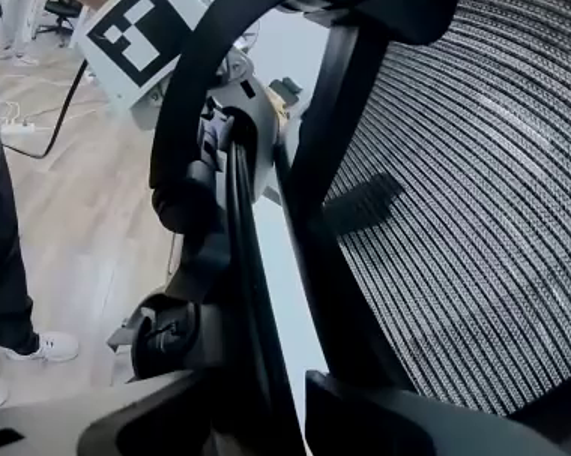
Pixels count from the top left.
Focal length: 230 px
The depth of the spot at (x=95, y=350) is 57.3 centimetres.
The spot at (x=99, y=245) sits 82.3 centimetres from the camera.
The spot at (x=145, y=392) and the spot at (x=92, y=278) differ in depth, and the closer of them is the spot at (x=145, y=392).
Relative to the camera, the spot at (x=84, y=224) sits at a depth of 82.3 centimetres.
